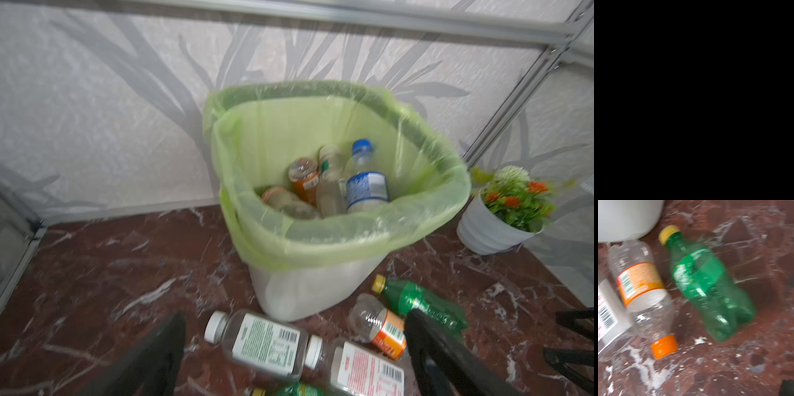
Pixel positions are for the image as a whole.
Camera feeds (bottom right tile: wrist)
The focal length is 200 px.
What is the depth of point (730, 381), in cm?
24.5
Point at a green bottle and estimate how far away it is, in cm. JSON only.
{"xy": [708, 289], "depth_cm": 23.3}
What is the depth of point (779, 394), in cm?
9.3
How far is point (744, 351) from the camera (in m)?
0.250
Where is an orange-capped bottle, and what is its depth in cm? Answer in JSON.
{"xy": [641, 292], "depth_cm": 24.8}
